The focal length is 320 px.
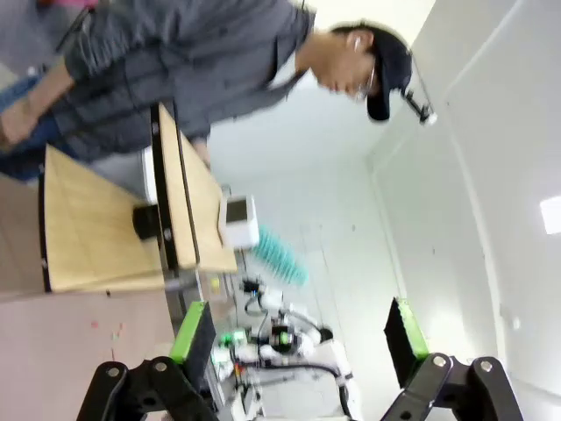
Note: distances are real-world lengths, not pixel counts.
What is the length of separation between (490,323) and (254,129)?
2.558m

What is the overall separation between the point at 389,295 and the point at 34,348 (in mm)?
3626

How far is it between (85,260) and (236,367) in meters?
2.100

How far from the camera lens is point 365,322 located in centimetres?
349.4

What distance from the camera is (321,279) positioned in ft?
11.839

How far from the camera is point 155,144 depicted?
12.91 inches

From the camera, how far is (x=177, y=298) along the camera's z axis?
10.542 feet

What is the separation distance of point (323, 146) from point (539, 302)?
2530 millimetres

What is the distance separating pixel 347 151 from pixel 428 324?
82.63 inches

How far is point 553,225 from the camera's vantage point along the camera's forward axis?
1.250 m

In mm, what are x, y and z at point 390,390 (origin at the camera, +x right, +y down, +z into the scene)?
(1356, 2159, 3348)

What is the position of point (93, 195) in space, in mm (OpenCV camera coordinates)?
(-308, -33, 462)

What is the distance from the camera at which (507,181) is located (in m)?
1.569

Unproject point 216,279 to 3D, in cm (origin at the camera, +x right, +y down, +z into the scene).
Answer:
(-47.2, 47.1, 227.7)

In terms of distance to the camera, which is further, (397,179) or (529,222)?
(397,179)

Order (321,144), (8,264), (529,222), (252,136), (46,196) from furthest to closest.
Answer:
(321,144) > (252,136) > (529,222) > (8,264) > (46,196)

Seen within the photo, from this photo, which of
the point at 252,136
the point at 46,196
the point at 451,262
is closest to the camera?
the point at 46,196

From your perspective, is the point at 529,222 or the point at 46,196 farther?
the point at 529,222

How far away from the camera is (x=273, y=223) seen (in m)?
3.737

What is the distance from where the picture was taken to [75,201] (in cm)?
40.4

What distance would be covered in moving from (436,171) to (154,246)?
2.305 metres

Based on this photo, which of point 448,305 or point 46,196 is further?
point 448,305

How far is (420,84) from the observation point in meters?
2.231
